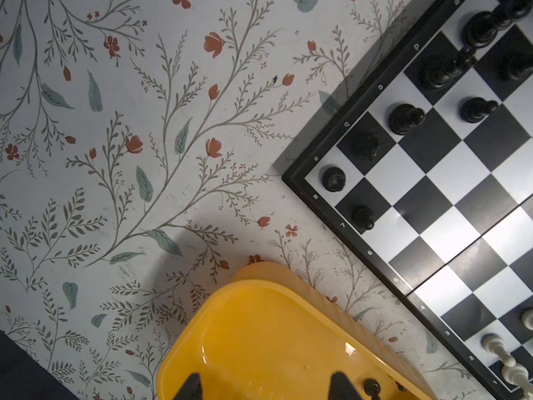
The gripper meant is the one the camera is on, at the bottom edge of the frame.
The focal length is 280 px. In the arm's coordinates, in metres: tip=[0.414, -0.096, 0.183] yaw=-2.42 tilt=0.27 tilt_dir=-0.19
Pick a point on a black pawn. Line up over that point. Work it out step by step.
Black pawn: pixel (478, 107)
Spot straight below the gripper: (292, 241)
Offset right in the picture: about 0.123 m
Offset up in the picture: about 0.101 m
Picture right, in the arm's axes = (cos(yaw), sin(yaw)) = (cos(-2.42), sin(-2.42)) = (-0.751, -0.661)
Picture up, in the arm's axes = (-sin(yaw), cos(yaw)) = (0.661, -0.751)
Move = offset right * picture right + offset up * picture up = 0.123 * (-0.751, -0.661) + 0.101 * (0.661, -0.751) = (-0.026, -0.157) m
Target = tip + move = (0.414, -0.096) + (-0.026, -0.157) = (0.388, -0.253) m
Length of the move = sqrt((-0.026)^2 + (-0.157)^2) = 0.159 m
Lined up before the move (within 0.02 m)? 0.159 >= 0.02, so no
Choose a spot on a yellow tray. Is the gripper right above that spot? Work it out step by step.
Yellow tray: pixel (265, 342)
Spot straight below the gripper: (292, 241)
Offset right in the picture: about -0.023 m
Offset up in the picture: about -0.101 m
Picture right, in the arm's axes = (cos(yaw), sin(yaw)) = (cos(-2.42), sin(-2.42)) = (-0.751, -0.661)
Picture up, in the arm's axes = (-sin(yaw), cos(yaw)) = (0.661, -0.751)
Move = offset right * picture right + offset up * picture up = -0.023 * (-0.751, -0.661) + (-0.101) * (0.661, -0.751) = (-0.049, 0.091) m
Target = tip + move = (0.414, -0.096) + (-0.049, 0.091) = (0.365, -0.005) m
Length of the move = sqrt((-0.049)^2 + 0.091^2) = 0.103 m
Lined up (within 0.02 m)? 0.103 >= 0.02, so no
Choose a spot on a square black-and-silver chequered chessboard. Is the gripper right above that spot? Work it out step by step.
Square black-and-silver chequered chessboard: pixel (517, 199)
Spot straight below the gripper: (292, 241)
Offset right in the picture: about 0.167 m
Offset up in the picture: about 0.042 m
Picture right, in the arm's axes = (cos(yaw), sin(yaw)) = (cos(-2.42), sin(-2.42)) = (-0.751, -0.661)
Picture up, in the arm's axes = (-sin(yaw), cos(yaw)) = (0.661, -0.751)
Move = offset right * picture right + offset up * picture up = 0.167 * (-0.751, -0.661) + 0.042 * (0.661, -0.751) = (-0.098, -0.142) m
Target = tip + move = (0.414, -0.096) + (-0.098, -0.142) = (0.316, -0.238) m
Length of the move = sqrt((-0.098)^2 + (-0.142)^2) = 0.173 m
Lined up (within 0.02 m)? 0.173 >= 0.02, so no
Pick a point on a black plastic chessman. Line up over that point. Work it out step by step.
Black plastic chessman: pixel (406, 116)
Spot straight below the gripper: (292, 241)
Offset right in the picture: about 0.077 m
Offset up in the picture: about 0.095 m
Picture right, in the arm's axes = (cos(yaw), sin(yaw)) = (cos(-2.42), sin(-2.42)) = (-0.751, -0.661)
Picture up, in the arm's axes = (-sin(yaw), cos(yaw)) = (0.661, -0.751)
Move = offset right * picture right + offset up * picture up = 0.077 * (-0.751, -0.661) + 0.095 * (0.661, -0.751) = (0.005, -0.122) m
Target = tip + move = (0.414, -0.096) + (0.005, -0.122) = (0.419, -0.218) m
Length of the move = sqrt(0.005^2 + (-0.122)^2) = 0.122 m
Lined up before the move (within 0.02 m)? 0.122 >= 0.02, so no
